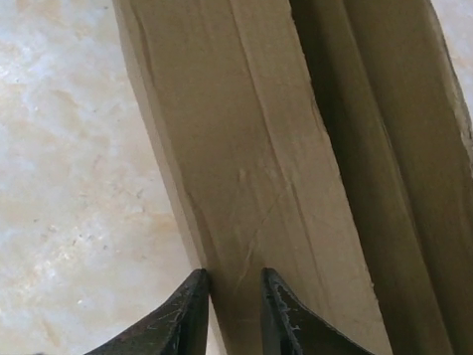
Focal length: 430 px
gripper advance to level with the cardboard at (215, 57) ... 5.9 cm.
side offset the cardboard at (215, 57) ... Left: 0.7 cm.
